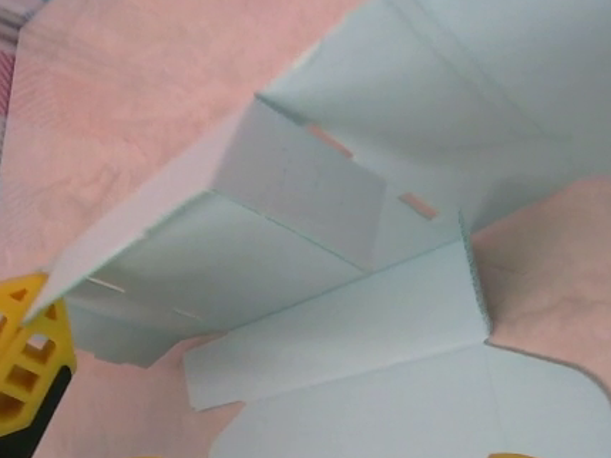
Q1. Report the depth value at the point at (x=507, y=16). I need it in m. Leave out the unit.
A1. 0.118

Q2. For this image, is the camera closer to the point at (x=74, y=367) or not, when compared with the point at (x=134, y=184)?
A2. yes

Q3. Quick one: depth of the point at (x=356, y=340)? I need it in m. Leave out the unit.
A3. 0.245

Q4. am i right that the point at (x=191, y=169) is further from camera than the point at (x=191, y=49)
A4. no

